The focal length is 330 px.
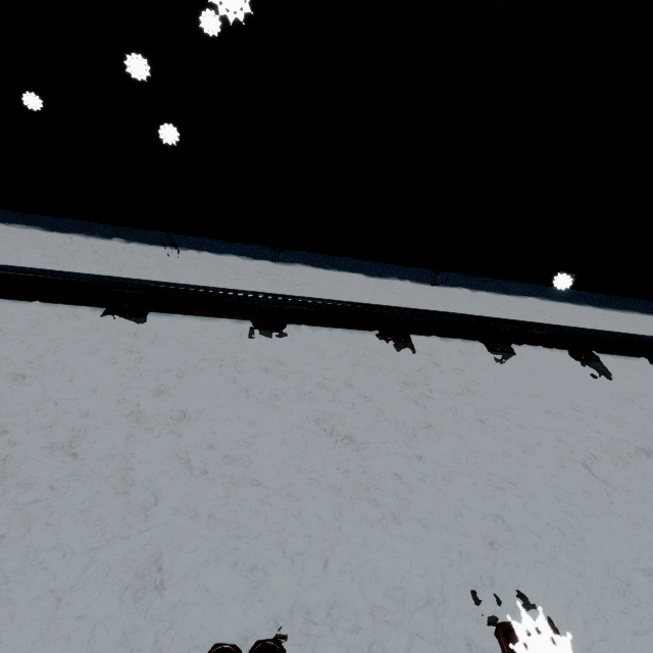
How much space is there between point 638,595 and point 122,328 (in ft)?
9.37

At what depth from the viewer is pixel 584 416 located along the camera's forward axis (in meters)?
2.21

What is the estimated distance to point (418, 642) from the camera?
1.06m

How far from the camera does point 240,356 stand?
2064mm

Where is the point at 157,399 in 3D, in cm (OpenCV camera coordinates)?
(-86, 37, 167)

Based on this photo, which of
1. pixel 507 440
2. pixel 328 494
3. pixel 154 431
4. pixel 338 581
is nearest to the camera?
pixel 338 581

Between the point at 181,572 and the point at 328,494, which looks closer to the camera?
the point at 181,572

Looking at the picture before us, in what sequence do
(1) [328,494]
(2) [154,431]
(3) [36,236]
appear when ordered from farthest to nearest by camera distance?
(3) [36,236]
(2) [154,431]
(1) [328,494]

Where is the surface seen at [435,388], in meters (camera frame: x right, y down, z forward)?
(0.73, 0.41, 2.18)

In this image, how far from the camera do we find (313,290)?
9.72 ft

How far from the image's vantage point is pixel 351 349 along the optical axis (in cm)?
235

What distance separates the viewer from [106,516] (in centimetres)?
119

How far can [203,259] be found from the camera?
3178 mm

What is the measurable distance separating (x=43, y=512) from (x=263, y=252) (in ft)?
10.1

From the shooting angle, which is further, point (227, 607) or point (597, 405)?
point (597, 405)

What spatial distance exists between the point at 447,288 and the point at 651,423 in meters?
2.13

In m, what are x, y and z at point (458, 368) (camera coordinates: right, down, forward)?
(0.96, 0.31, 2.38)

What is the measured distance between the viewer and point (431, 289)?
11.9ft

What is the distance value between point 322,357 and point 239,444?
847 mm

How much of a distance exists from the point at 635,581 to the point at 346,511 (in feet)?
4.03

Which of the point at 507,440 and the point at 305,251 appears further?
the point at 305,251

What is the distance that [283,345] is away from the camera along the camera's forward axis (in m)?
2.23

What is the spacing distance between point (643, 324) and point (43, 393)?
559 centimetres
